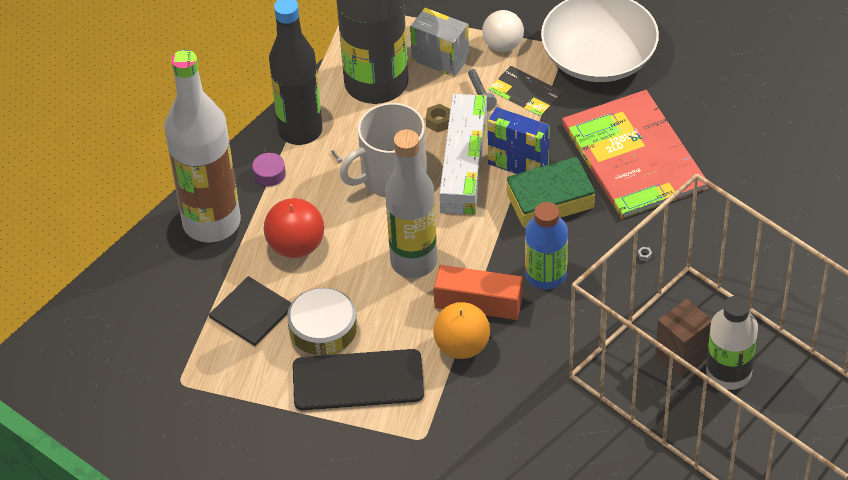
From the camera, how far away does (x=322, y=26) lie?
4.10m

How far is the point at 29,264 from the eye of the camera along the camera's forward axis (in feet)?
12.38

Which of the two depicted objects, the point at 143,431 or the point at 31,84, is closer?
the point at 143,431

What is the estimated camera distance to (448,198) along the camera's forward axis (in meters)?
2.88

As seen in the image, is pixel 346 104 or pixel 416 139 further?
pixel 346 104

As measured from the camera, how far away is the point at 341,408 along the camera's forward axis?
106.88 inches

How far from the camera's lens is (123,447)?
8.827ft

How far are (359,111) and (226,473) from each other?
0.59 metres

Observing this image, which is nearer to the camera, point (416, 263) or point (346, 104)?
point (416, 263)

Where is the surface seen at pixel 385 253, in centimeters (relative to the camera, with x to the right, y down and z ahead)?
(-4.9, 1.7, 286.4)

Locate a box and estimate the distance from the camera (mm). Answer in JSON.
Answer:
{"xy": [463, 154], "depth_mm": 2912}

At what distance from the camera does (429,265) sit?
2830 mm

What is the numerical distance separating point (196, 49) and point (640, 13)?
123.1cm

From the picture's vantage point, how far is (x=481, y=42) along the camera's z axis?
10.148 feet

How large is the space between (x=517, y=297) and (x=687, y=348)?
221 mm

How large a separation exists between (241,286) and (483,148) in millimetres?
384

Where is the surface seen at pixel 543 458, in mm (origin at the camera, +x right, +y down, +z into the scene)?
(142, 259, 2660)

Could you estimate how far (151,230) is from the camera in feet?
9.52
